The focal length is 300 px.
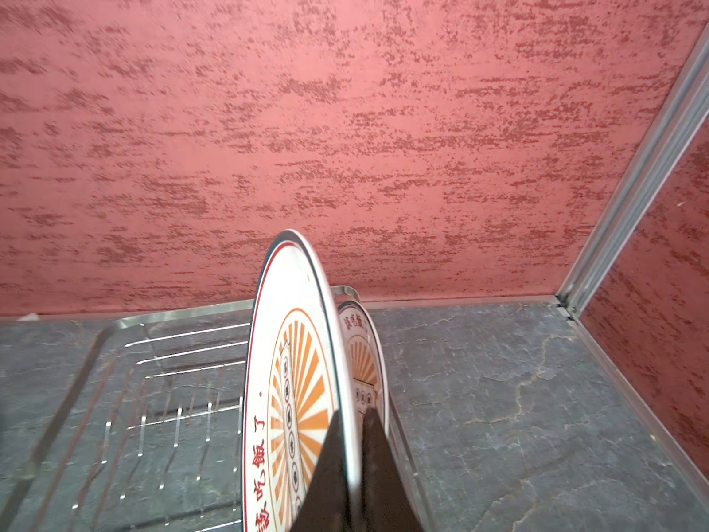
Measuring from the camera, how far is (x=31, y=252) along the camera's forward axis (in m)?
0.45

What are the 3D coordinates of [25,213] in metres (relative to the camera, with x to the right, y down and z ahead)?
(-0.458, -0.069, 0.406)

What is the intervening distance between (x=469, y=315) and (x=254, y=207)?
1.258 ft

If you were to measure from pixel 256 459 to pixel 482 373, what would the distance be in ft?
1.12

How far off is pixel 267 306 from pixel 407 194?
291 millimetres

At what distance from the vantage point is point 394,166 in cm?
39.8

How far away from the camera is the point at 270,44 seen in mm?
306

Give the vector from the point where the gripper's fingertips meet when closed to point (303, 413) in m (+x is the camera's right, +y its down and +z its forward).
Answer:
(-0.021, 0.016, 0.045)

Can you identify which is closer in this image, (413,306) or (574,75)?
(574,75)

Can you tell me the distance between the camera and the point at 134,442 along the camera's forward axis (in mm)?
362

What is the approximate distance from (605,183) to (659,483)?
35.7cm

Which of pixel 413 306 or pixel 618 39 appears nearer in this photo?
pixel 618 39

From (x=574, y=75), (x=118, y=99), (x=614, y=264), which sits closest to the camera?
(x=118, y=99)

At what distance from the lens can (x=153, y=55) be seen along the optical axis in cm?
30.5

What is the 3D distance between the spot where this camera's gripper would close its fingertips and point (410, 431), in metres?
0.32

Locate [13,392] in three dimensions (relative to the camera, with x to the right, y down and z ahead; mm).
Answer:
(-469, 162, 405)

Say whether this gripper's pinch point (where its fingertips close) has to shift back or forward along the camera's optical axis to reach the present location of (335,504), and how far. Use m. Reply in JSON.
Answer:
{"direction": "back", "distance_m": 0.033}

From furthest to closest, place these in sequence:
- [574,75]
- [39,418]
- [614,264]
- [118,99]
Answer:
[614,264] > [39,418] > [574,75] > [118,99]

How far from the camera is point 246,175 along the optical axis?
1.285 feet

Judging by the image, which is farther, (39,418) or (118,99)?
(39,418)

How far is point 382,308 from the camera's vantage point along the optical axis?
1.712 feet

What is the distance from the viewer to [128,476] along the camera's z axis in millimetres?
336

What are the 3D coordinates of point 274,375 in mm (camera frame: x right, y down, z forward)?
(-50, 64, 188)

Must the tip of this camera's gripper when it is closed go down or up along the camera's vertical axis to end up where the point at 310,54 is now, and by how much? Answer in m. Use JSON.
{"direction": "up", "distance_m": 0.261}

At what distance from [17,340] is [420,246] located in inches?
25.74

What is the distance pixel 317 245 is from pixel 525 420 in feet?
1.18

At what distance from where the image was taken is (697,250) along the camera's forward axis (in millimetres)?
383
